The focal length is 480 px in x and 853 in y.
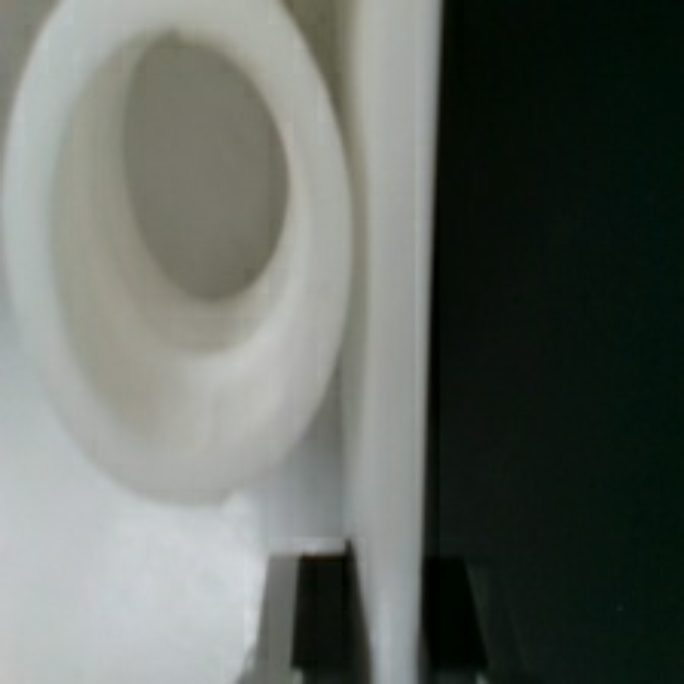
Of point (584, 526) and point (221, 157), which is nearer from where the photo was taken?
point (221, 157)

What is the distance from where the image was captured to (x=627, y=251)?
0.099 m

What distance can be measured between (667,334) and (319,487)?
8.1cm

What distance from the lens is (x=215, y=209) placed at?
0.064 metres

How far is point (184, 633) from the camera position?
0.262 ft

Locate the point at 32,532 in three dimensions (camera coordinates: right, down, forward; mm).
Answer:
(-46, 16, 70)

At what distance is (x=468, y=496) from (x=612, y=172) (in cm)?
4.6

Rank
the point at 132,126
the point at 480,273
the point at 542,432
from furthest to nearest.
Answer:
the point at 542,432
the point at 480,273
the point at 132,126

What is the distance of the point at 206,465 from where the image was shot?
0.054 metres

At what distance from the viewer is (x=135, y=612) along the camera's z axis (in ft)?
0.253

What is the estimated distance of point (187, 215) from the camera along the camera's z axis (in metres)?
0.064

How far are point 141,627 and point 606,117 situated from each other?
9.6 centimetres

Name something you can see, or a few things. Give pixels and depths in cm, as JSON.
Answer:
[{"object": "round socket", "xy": [190, 190], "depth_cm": 6.4}]

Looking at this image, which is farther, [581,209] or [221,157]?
[581,209]

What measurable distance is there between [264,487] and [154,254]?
27 millimetres

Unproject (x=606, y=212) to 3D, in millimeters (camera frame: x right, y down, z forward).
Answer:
(51, -14, 95)

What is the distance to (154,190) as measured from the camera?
63mm

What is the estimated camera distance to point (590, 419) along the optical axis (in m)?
0.107
